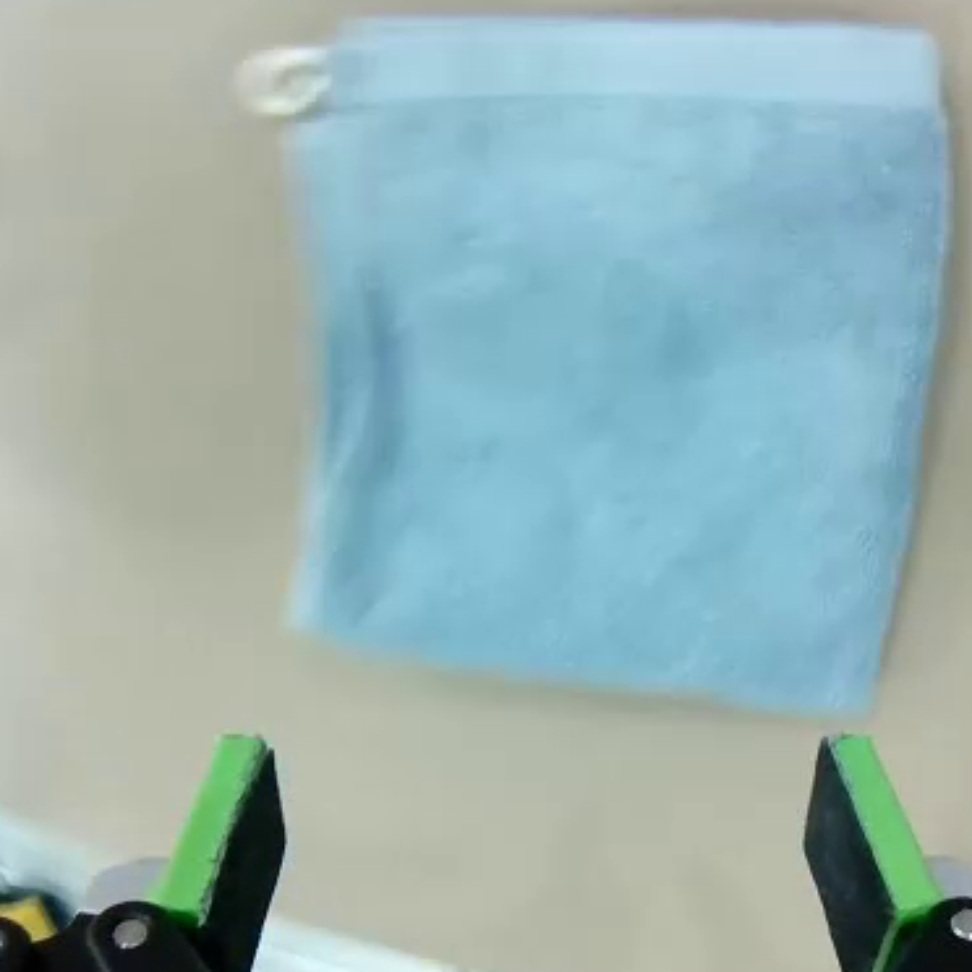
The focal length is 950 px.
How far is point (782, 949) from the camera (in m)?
0.303
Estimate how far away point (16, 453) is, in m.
0.349
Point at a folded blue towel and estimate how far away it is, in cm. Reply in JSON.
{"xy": [620, 354], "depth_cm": 24.5}
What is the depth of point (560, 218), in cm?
24.2
